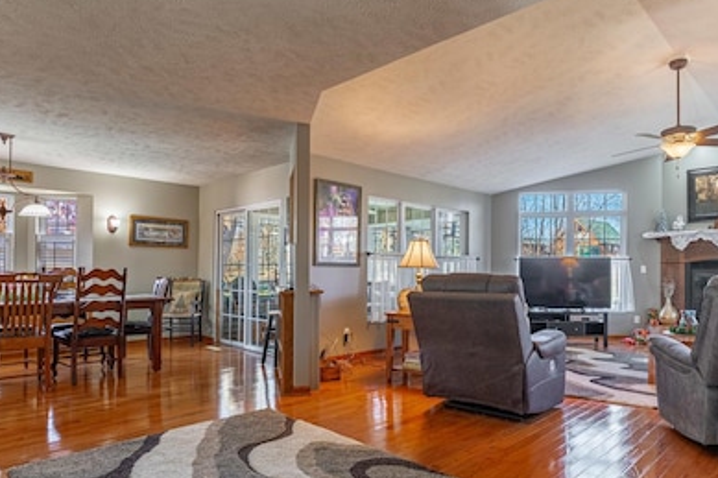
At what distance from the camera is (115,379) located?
15.8ft

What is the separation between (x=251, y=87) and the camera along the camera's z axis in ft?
12.5

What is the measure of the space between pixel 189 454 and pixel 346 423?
1.04m

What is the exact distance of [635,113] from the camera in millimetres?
5545

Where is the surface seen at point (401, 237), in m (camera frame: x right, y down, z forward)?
(0.62, -0.01, 6.80)

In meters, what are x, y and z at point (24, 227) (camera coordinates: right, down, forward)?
(-4.12, -0.11, 6.52)

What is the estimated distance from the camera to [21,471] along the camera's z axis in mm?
2622

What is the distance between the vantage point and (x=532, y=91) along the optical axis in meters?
4.65

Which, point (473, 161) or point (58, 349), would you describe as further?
point (473, 161)

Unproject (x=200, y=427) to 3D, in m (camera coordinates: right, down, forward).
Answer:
(-1.05, 1.27, 3.33)

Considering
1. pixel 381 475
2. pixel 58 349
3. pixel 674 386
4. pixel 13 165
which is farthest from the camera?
pixel 13 165

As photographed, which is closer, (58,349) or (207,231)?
(58,349)

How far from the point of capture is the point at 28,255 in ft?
21.4

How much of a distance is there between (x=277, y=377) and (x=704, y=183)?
21.3ft

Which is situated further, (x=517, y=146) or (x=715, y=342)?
(x=517, y=146)

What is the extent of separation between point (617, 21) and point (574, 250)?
4863mm

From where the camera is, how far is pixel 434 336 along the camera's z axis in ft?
11.9

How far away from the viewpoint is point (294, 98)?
13.1 feet

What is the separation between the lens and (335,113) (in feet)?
15.4

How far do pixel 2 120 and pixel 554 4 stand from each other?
471cm

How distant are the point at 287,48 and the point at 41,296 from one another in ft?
10.1

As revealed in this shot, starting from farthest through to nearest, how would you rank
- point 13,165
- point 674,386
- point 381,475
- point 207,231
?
point 207,231 → point 13,165 → point 674,386 → point 381,475

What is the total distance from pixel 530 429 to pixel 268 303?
4.00m
